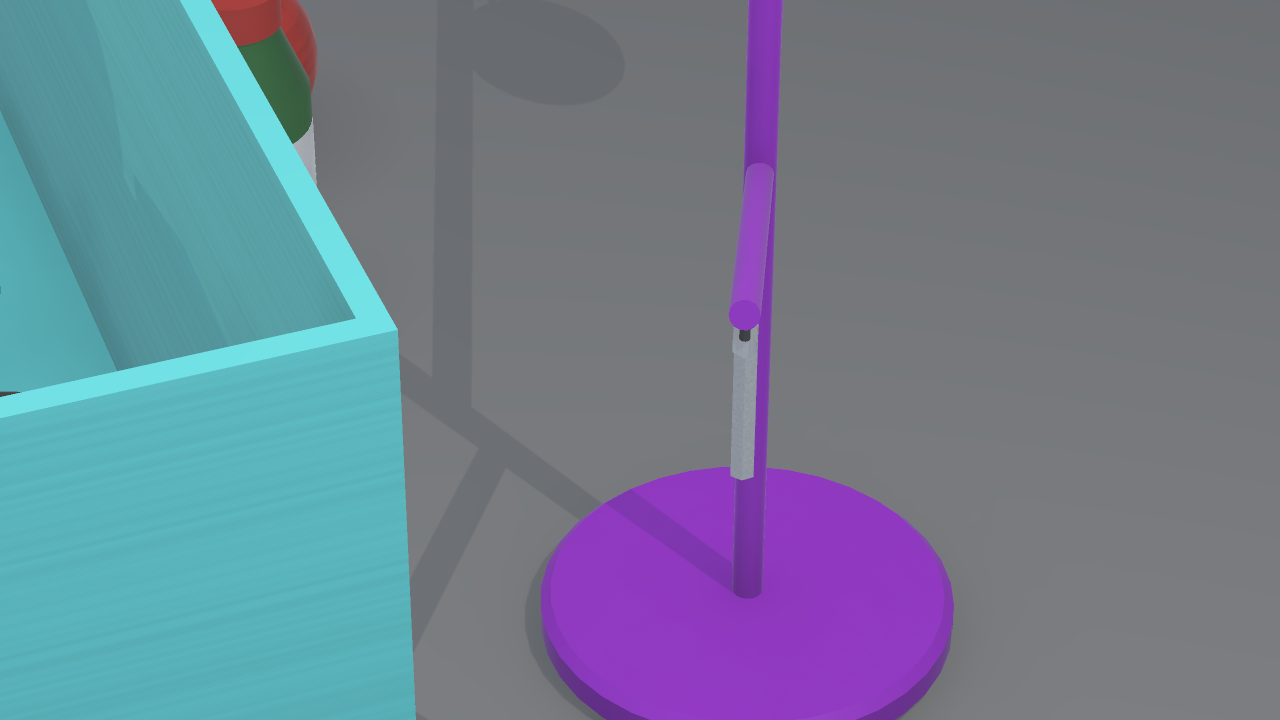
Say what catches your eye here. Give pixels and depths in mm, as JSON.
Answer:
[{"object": "hex key", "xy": [744, 405], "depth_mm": 833}]

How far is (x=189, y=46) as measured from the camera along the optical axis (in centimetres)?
88.3

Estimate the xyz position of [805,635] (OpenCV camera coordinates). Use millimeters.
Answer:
(48, 80, 995)

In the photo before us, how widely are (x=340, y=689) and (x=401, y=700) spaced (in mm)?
17

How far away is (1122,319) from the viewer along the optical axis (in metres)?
1.146

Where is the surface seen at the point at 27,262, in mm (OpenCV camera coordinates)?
(-209, -33, 1164)

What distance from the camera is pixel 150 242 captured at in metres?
1.003

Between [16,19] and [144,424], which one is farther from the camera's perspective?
[16,19]

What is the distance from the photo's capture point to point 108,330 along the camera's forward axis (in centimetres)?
111.4

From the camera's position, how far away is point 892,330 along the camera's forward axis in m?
1.140

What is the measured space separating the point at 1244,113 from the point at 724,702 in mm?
389

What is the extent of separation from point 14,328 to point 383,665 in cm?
35.3

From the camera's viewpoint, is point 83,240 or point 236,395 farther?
point 83,240

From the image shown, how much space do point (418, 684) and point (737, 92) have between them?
1.117ft

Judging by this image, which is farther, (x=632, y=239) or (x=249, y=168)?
(x=632, y=239)

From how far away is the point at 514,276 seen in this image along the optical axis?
3.820ft

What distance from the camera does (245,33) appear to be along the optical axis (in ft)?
3.514

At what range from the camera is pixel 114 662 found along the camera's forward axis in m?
0.791
